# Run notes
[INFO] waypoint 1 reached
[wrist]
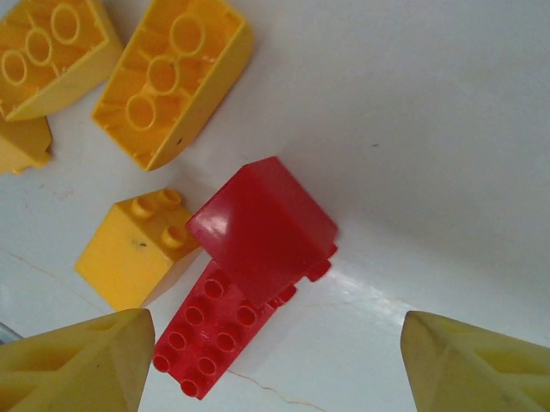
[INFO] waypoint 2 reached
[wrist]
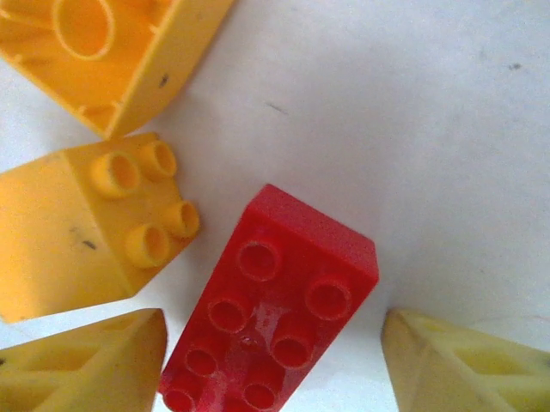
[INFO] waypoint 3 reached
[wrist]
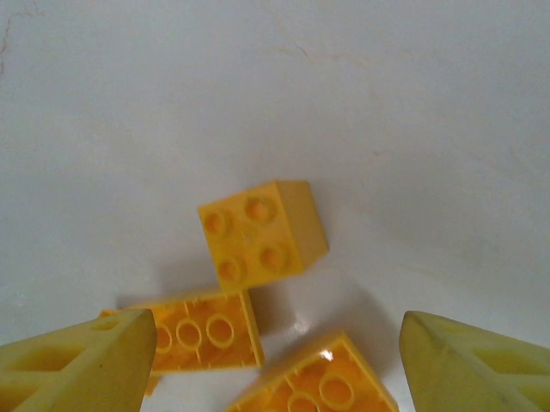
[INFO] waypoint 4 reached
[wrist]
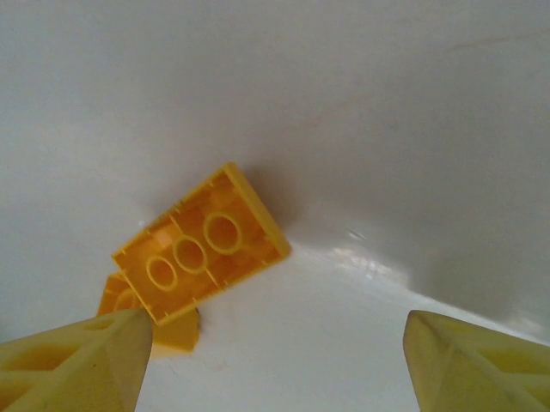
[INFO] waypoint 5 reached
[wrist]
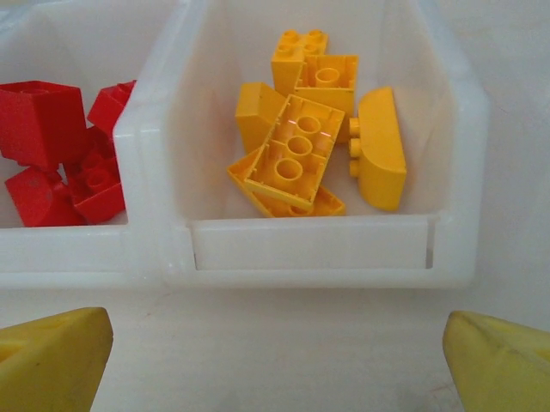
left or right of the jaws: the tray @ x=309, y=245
right
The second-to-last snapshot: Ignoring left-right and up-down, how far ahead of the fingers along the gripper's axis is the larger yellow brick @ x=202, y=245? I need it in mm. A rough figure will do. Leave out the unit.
20
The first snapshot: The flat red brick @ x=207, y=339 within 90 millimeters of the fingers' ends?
yes
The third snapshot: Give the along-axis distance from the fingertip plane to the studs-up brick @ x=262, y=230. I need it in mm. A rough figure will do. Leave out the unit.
27
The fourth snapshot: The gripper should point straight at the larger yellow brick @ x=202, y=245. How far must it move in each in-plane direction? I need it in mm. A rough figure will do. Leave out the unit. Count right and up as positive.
[-24, +14]
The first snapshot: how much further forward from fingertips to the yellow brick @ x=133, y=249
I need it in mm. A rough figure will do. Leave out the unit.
35
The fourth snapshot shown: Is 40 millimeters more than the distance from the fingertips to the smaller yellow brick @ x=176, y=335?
no
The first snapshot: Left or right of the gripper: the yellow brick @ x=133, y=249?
left
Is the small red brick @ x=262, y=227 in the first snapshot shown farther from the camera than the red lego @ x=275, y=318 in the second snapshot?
yes
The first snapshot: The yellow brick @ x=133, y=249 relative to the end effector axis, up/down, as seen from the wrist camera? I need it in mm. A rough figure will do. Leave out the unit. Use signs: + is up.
+2
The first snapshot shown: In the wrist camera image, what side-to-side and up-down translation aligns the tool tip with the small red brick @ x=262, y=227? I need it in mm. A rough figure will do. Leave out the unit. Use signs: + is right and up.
[-5, +18]
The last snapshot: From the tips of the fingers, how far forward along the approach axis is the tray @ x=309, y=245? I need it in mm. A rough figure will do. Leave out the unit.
32
